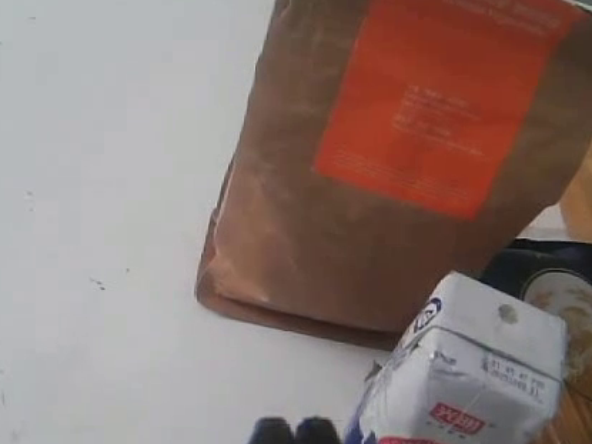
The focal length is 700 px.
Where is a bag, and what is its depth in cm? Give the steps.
Pixel: (427, 106)
Opposite edges: (247, 112), (552, 202)
Span in pixels = √((552 − 247)² + (202 − 112)²) = 318 px
Actual span ≈ 12.0 cm
Distance = focal length × actual span ÷ span in pixels = 700 × 12.0 ÷ 318 = 26.4 cm
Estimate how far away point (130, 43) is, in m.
0.448
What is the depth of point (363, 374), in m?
0.326
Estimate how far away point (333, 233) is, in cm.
27.9
